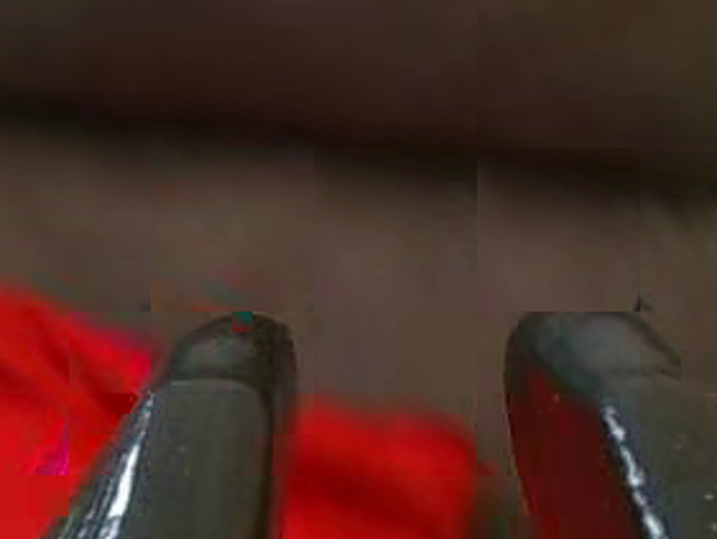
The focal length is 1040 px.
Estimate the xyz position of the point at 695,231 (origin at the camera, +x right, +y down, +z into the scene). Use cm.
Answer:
(15.2, -1.8, 47.3)

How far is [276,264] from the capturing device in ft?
1.68

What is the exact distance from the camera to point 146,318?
52.6 cm

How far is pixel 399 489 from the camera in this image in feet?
1.53

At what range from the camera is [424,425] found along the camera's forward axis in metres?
0.48

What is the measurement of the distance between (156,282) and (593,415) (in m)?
0.47

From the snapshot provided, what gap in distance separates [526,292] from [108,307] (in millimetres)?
214

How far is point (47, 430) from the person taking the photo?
494 mm

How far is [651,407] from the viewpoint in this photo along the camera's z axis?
7.3 centimetres

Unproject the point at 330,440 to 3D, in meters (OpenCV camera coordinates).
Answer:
(-0.013, 0.079, 0.479)

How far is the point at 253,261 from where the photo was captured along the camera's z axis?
51.5cm

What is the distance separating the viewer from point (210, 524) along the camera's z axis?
0.06 metres

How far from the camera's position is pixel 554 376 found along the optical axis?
83mm

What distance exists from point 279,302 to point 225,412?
0.44 metres

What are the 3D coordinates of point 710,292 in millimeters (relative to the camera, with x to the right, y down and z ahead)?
(157, 10, 468)

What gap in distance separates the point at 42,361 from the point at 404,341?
0.18 metres
